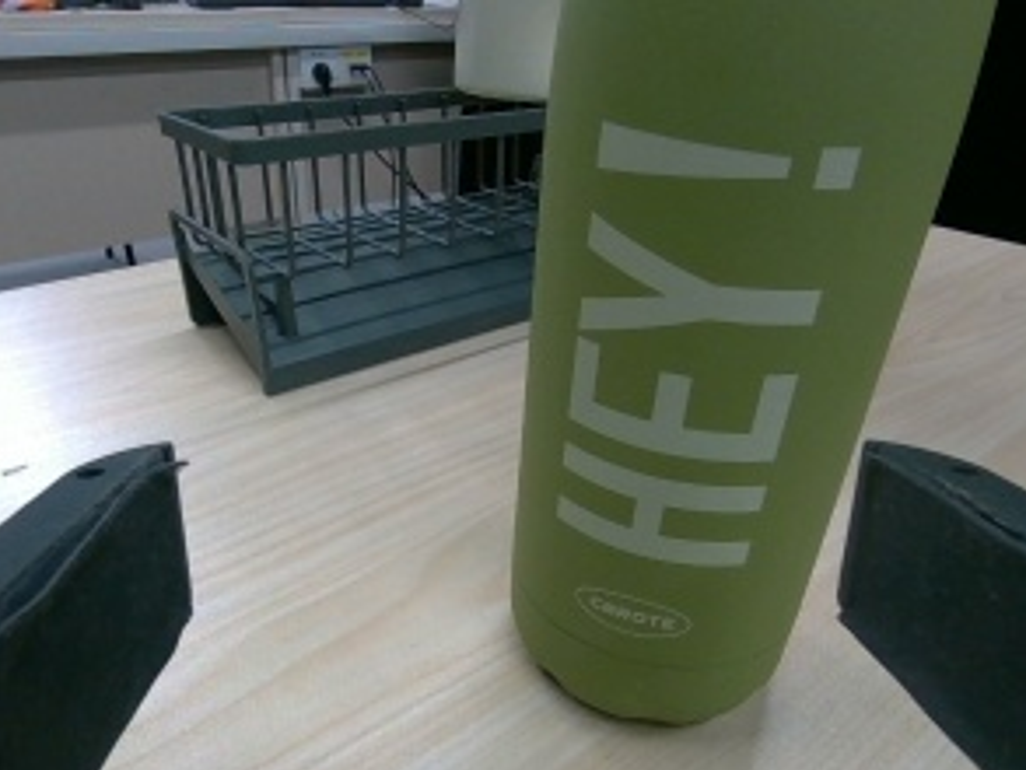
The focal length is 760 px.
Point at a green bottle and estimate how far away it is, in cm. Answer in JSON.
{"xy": [758, 117], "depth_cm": 10.8}
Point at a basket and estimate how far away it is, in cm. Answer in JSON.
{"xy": [323, 302], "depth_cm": 35.1}
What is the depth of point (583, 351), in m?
0.14
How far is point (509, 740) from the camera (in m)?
0.17
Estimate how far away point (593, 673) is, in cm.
17.2
